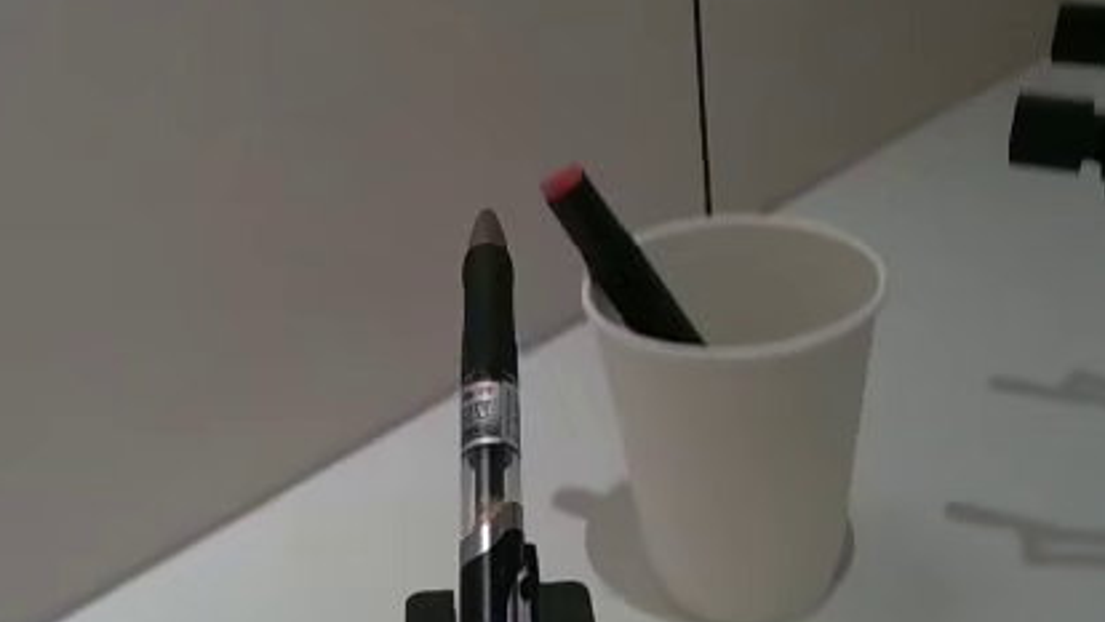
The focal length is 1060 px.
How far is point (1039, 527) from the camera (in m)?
0.367
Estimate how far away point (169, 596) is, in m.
0.399
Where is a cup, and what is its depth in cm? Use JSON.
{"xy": [735, 423], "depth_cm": 29.1}
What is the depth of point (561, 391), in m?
0.487
